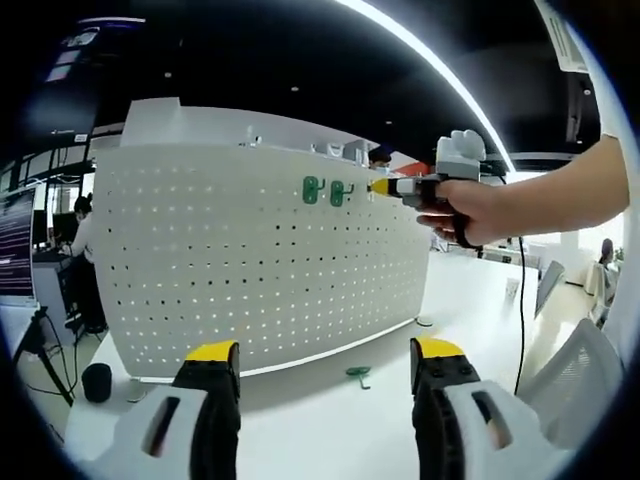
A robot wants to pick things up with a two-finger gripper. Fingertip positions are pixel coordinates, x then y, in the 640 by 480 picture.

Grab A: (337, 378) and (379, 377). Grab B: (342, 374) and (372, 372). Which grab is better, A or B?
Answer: B

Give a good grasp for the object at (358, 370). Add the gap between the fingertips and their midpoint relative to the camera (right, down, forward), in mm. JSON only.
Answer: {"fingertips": [[337, 373], [377, 373]], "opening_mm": 75, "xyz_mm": [62, 233, 326]}

